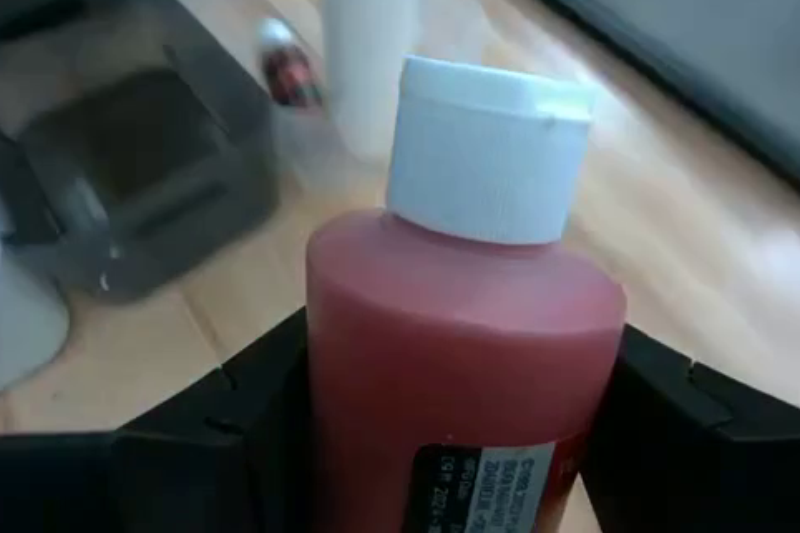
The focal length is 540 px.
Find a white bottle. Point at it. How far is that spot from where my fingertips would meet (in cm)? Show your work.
Where the fingertips would meet: at (451, 323), depth: about 10.9 cm
White bottle: at (374, 34), depth: about 29.8 cm
Forward = object depth - fingertip depth = 29.8 - 10.9 = 18.9 cm
Right of the fingertips: about -2.4 cm
Down from the fingertips: about -12.8 cm
Straight-line distance = sqrt(forward^2 + right^2 + down^2) = sqrt(18.9^2 + (-2.4)^2 + (-12.8)^2) = 23.0 cm
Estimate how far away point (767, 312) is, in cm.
30.8
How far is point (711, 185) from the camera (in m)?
0.36
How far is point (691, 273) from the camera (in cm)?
32.1
